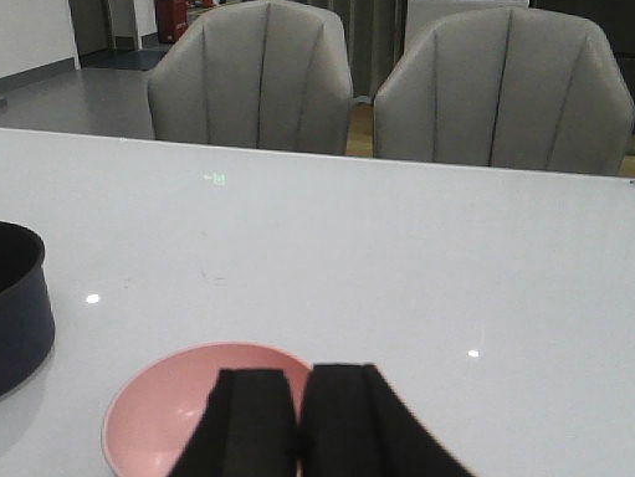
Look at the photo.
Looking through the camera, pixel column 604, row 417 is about 18in away.
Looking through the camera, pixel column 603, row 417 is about 18in away.
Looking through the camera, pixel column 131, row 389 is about 15in away.
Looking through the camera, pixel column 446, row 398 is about 18in away.
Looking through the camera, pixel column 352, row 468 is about 3in away.
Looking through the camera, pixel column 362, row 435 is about 4in away.
